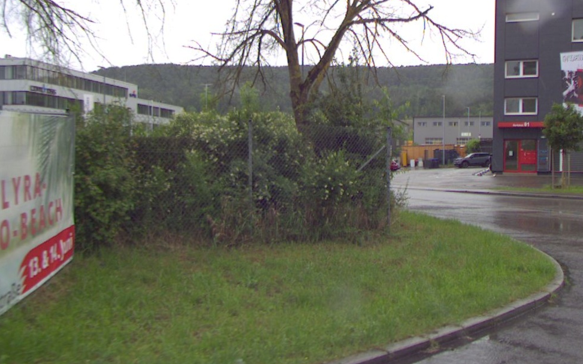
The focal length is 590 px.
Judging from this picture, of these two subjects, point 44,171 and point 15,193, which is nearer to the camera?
point 15,193

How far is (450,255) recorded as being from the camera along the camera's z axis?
9.19m

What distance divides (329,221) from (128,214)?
3397 millimetres

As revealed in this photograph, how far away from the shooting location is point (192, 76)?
14376 millimetres

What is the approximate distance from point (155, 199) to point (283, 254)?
8.60 ft

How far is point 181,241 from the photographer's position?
8984 millimetres

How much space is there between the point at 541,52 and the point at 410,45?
98.9 feet

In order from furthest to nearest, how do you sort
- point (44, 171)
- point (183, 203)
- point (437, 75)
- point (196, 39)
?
point (196, 39)
point (437, 75)
point (183, 203)
point (44, 171)

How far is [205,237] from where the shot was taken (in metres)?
9.26

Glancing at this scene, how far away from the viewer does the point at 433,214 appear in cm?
1650

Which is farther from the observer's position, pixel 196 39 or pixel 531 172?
pixel 531 172

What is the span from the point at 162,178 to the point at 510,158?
40.4m

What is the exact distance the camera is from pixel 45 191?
6.33 metres

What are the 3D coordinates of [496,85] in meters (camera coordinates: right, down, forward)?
(14.26, -6.48, 41.10)

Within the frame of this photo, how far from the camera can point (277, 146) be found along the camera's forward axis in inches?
448

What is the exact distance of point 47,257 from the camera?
646 centimetres

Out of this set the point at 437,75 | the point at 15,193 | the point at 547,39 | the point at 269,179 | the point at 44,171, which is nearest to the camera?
the point at 15,193

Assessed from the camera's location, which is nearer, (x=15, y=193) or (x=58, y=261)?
(x=15, y=193)

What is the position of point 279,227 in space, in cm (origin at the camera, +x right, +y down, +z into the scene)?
(-20, 73, 1000)

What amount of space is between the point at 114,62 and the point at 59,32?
4.72 ft

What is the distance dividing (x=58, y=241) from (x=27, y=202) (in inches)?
45.8

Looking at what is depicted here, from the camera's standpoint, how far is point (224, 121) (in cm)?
1102

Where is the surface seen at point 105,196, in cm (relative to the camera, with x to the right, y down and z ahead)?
(-259, 19, 832)
